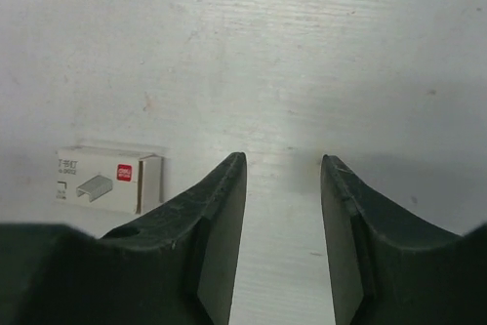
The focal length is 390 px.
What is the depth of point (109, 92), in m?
0.214
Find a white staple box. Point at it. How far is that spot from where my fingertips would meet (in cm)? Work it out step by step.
Where the fingertips would meet: at (283, 162), depth ≈ 14.9 cm
White staple box: at (99, 178), depth ≈ 20.2 cm
Ahead = object depth - fingertip depth = 20.2 - 14.9 = 5.3 cm
Right of the fingertips ≈ -9.9 cm
Down from the fingertips ≈ 1.5 cm
Distance = sqrt(ahead^2 + right^2 + down^2) = sqrt(5.3^2 + (-9.9)^2 + 1.5^2) = 11.3 cm
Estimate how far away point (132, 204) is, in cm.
20.0
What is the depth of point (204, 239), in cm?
7.7
